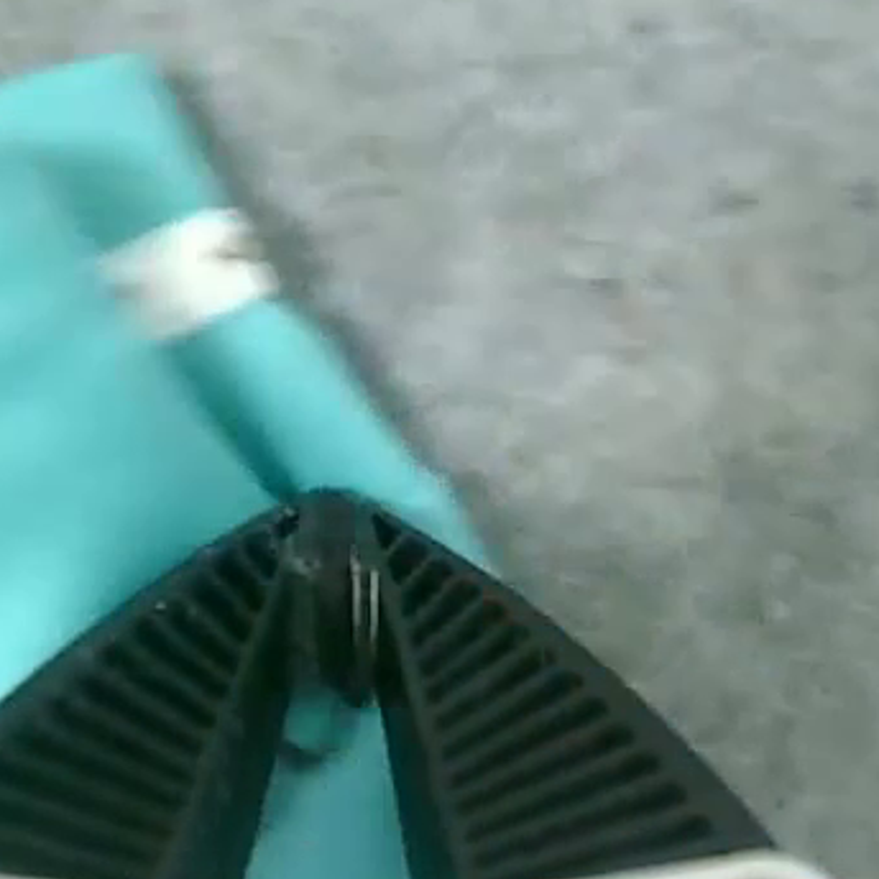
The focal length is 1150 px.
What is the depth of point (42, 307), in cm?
11.5
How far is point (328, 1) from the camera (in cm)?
13.0
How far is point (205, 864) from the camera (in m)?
0.09
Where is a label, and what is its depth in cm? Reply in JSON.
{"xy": [185, 269], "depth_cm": 12.2}
